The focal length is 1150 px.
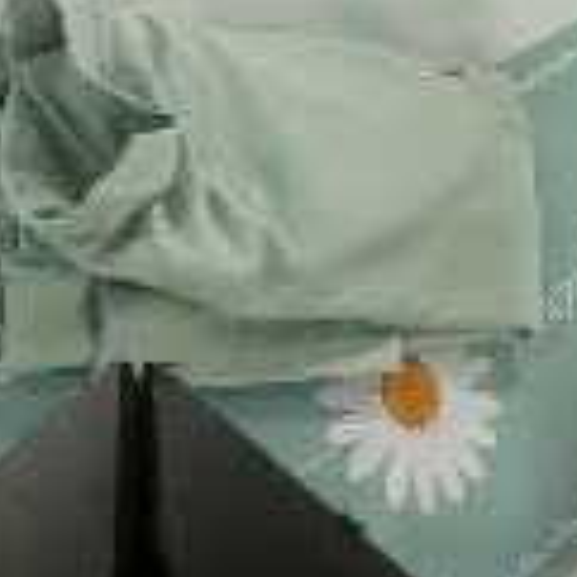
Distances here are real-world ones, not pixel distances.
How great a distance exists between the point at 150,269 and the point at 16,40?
0.390 ft

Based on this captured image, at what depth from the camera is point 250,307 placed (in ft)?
1.79

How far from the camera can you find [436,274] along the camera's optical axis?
2.025 feet

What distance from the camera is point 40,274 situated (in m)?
0.52

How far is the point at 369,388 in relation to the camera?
0.61 m

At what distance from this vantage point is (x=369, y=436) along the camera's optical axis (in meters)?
0.60

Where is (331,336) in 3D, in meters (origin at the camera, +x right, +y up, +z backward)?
(0.022, -0.024, -0.597)

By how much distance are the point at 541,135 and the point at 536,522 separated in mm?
230

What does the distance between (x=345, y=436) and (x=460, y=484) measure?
0.07 metres

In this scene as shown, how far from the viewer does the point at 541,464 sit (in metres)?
0.66

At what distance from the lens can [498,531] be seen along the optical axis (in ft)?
2.08

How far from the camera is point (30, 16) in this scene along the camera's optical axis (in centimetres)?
50.0

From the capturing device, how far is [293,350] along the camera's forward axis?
0.58 meters

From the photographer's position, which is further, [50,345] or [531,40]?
[531,40]

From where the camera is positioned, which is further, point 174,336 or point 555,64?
point 555,64

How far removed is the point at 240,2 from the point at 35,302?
0.685 ft

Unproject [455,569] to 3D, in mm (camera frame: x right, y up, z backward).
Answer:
(85, -145, -613)

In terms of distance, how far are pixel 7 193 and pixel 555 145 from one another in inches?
14.49

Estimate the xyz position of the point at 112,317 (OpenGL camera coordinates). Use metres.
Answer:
(-0.082, -0.014, -0.533)

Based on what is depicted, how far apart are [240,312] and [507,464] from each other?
7.59 inches

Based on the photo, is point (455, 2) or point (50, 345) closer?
point (50, 345)
